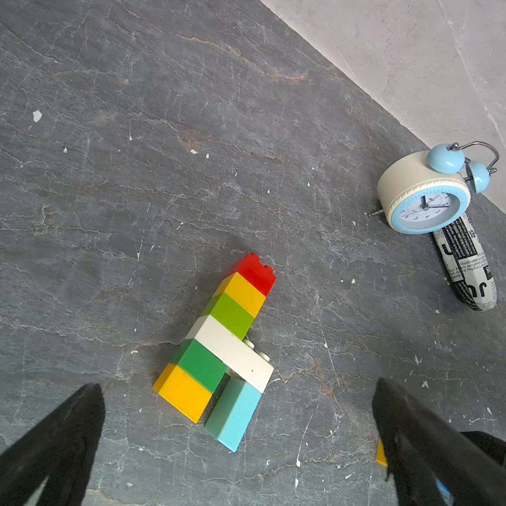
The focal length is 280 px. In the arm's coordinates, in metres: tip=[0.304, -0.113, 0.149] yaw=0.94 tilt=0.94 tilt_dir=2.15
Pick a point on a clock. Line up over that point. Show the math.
Clock: pixel (423, 201)
Where the gripper would land: (169, 384)
Offset right in the picture ≈ 0.260 m
Offset up in the picture ≈ 0.170 m
Picture right, in the arm's axes = (cos(yaw), sin(yaw)) = (cos(0.94), sin(0.94)) = (0.590, 0.808)
Picture up, in the arm's axes = (-sin(yaw), cos(yaw)) = (-0.808, 0.590)
Move = offset right · picture right + offset up · picture up = 0.260 · (0.590, 0.808) + 0.170 · (-0.808, 0.590) = (0.016, 0.310) m
Target = tip + move = (0.304, -0.113) + (0.016, 0.310) = (0.320, 0.197) m
Distance to move = √(0.016² + 0.310²) = 0.310 m
Lined up before moving (within 0.02 m)? 0.310 ≥ 0.02, so no
